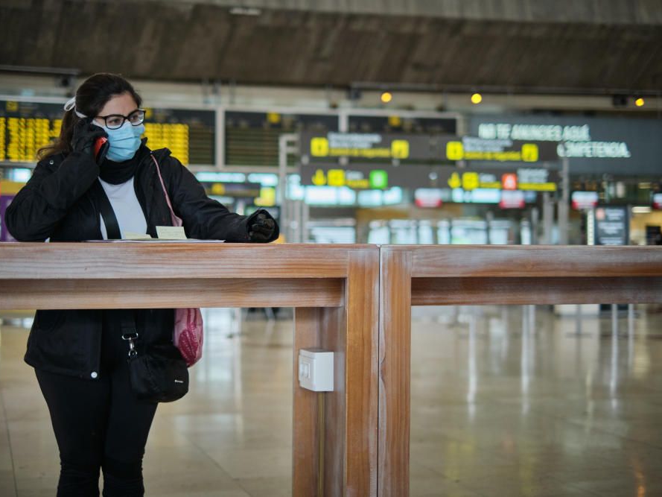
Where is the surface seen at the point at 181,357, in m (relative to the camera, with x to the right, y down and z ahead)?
(-0.38, 0.27, 2.06)

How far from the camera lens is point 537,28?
12.6m

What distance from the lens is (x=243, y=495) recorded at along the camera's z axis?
3277 millimetres

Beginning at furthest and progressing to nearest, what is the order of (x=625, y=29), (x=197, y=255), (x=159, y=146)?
(x=625, y=29), (x=159, y=146), (x=197, y=255)

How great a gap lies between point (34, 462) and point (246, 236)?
2.38 meters

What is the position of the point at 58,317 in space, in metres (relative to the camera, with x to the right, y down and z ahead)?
(-0.65, 0.16, 1.94)

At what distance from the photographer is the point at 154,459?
12.7 ft

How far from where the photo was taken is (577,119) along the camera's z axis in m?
12.4

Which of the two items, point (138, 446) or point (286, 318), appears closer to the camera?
point (138, 446)

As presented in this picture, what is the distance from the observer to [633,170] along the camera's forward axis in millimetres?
12394

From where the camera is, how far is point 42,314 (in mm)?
1955

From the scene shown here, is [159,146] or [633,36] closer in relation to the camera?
[159,146]

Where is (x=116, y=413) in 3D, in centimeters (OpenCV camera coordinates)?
(-53, 41, 201)

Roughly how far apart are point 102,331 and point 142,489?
0.44 meters

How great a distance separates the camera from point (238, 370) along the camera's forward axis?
22.8ft

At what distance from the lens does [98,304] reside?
1615 millimetres

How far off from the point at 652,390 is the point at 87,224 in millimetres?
5117

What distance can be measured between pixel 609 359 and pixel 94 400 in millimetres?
6849

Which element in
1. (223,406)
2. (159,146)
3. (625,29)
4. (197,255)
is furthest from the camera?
(625,29)

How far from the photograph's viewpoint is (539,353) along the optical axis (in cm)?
841

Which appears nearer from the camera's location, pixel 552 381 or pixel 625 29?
pixel 552 381

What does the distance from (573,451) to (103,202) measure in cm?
293

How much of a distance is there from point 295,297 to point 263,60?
37.8 feet
